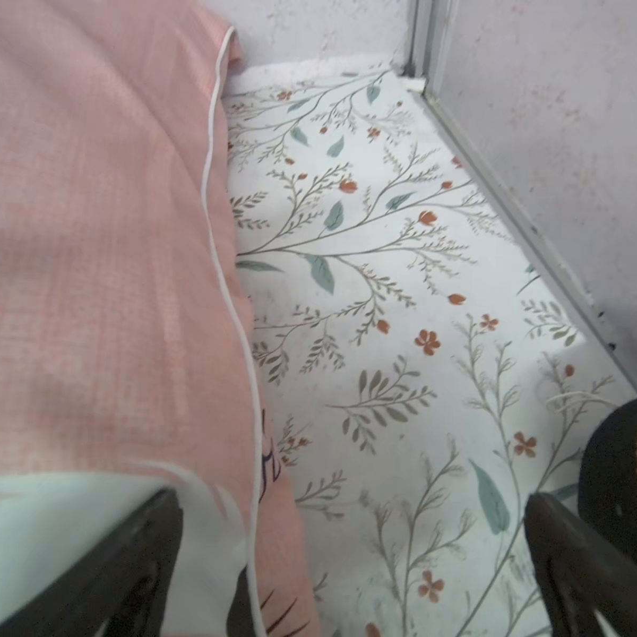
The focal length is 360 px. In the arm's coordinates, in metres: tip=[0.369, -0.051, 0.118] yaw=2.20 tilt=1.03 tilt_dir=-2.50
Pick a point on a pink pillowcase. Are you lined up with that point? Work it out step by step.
Pink pillowcase: pixel (31, 237)
Going straight down, the gripper lands at: (360, 535)
Offset right in the image ~ -0.096 m
Offset up in the image ~ 0.066 m
Image right, in the arm's axes = (cos(yaw), sin(yaw)) = (cos(2.20), sin(2.20)) = (-0.589, 0.808)
Image up, in the arm's axes = (-sin(yaw), cos(yaw)) = (-0.808, -0.589)
Move = offset right * image right + offset up * image up = -0.096 * (-0.589, 0.808) + 0.066 * (-0.808, -0.589) = (0.003, -0.116) m
Target = tip + move = (0.369, -0.051) + (0.003, -0.116) = (0.372, -0.167) m
Distance to move = sqrt(0.003**2 + (-0.116)**2) = 0.116 m
Lined up (within 0.02 m)? 0.116 >= 0.02, so no
